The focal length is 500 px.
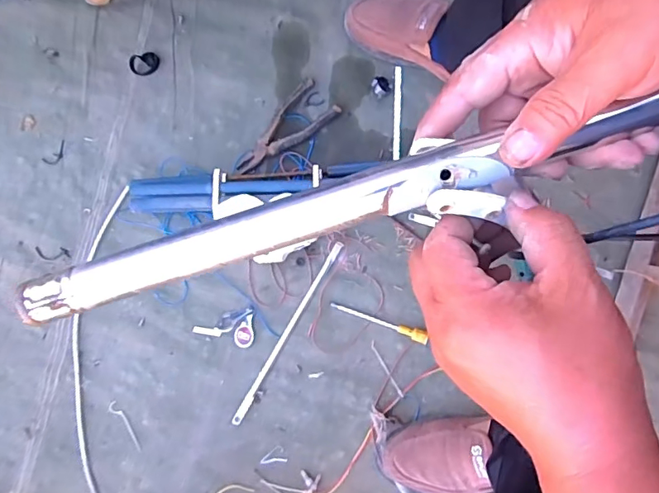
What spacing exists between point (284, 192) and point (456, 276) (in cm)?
45.8

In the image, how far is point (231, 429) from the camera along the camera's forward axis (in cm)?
69.9

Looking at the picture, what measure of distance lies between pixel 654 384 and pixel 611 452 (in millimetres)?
559

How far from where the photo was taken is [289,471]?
0.699 meters

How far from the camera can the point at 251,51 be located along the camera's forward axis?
0.727 m

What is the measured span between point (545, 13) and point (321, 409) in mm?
589

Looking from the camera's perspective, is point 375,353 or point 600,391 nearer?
point 600,391

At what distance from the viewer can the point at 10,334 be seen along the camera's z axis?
0.726 meters

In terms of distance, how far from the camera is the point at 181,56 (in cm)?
73.2

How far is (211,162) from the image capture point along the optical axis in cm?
71.4

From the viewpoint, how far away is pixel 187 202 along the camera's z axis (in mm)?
674

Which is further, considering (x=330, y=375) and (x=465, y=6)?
(x=330, y=375)

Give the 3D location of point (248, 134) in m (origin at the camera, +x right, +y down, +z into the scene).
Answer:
(-0.116, -0.163, 0.726)

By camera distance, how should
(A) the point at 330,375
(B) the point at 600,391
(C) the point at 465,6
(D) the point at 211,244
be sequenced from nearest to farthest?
(B) the point at 600,391
(D) the point at 211,244
(C) the point at 465,6
(A) the point at 330,375

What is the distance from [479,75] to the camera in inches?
9.21

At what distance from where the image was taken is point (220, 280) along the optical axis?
0.713 metres

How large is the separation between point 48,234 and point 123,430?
0.294 m

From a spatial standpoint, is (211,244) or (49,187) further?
(49,187)

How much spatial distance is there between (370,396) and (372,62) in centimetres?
46.9

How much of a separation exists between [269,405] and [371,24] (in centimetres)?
53.9

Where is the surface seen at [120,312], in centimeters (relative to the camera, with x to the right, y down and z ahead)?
(-28.8, 9.1, 71.4)

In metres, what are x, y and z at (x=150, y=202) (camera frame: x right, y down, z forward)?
(-0.236, -0.059, 0.677)

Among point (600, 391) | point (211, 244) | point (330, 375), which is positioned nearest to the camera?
point (600, 391)
